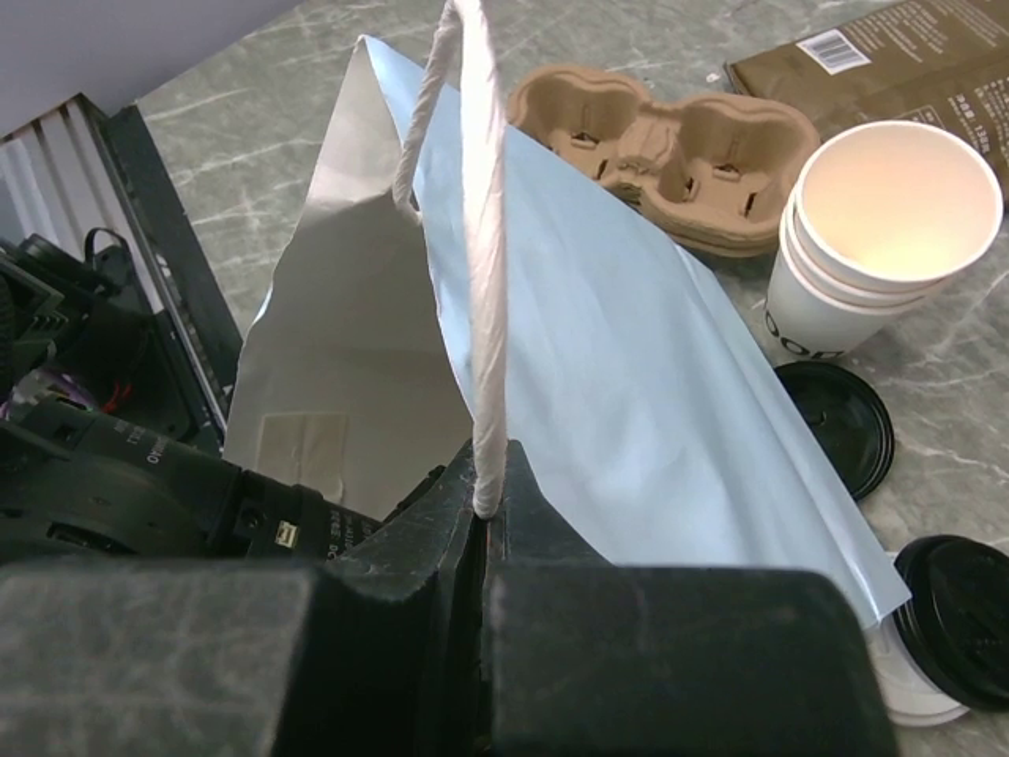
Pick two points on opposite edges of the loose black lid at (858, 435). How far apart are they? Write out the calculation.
True span: about 8.1 cm
Endpoints: (811, 360), (884, 476)
Span in pixels = sqrt((884 - 811)^2 + (476 - 360)^2) = 137 px
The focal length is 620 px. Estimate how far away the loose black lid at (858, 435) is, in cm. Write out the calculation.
Depth = focal length * true span / span in pixels = 620 * 8.1 / 137 = 36.7 cm
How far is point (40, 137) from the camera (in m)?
0.600
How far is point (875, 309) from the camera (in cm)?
30.3
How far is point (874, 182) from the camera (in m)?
0.298
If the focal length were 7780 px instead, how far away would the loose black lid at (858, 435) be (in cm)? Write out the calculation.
Depth = focal length * true span / span in pixels = 7780 * 8.1 / 137 = 460.0 cm
